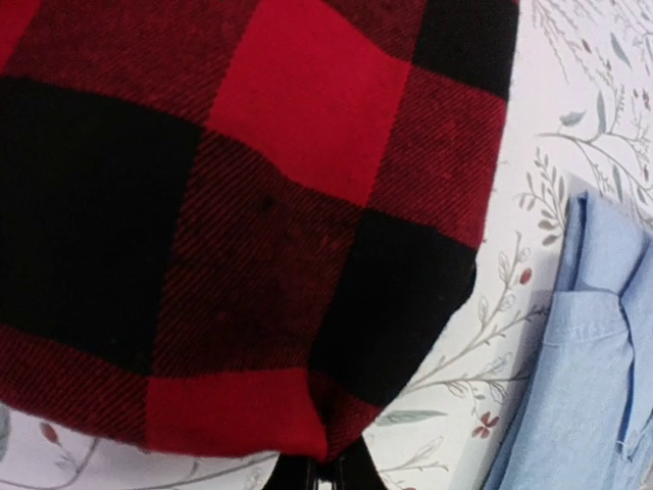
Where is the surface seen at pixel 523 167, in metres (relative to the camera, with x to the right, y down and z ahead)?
(0.078, -0.028, 0.118)

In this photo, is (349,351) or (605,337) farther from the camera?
(605,337)

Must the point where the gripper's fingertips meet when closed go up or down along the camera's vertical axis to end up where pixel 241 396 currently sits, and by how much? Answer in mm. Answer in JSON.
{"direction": "up", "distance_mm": 20}

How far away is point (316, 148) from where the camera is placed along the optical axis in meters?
0.07

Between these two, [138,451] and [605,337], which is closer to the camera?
[138,451]

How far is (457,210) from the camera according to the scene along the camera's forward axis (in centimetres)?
7.2

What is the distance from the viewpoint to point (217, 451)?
64 millimetres

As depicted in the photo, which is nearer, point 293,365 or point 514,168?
point 293,365

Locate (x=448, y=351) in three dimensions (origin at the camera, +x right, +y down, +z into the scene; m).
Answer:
(0.043, 0.039, 0.111)

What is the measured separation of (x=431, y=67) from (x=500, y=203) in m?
0.06

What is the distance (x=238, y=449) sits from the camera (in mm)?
66

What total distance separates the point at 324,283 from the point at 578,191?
0.14 m

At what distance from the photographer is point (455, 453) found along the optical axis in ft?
0.39

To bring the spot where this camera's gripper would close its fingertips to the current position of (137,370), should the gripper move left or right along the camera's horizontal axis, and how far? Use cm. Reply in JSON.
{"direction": "left", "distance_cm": 3.5}

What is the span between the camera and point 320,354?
7.4 cm

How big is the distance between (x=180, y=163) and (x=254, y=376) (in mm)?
44

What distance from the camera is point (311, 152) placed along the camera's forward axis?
2.71 inches

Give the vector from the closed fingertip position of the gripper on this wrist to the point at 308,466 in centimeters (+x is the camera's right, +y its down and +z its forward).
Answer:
(-0.3, -0.5, -3.1)

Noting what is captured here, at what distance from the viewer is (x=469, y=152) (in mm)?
73

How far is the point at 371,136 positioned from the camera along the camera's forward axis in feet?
0.24

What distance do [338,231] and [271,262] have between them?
16 millimetres

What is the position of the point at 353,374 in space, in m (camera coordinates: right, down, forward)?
(0.007, 0.029, 0.072)

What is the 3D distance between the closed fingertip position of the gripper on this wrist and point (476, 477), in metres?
0.10

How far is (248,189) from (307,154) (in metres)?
0.01

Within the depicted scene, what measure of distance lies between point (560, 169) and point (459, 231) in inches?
3.74
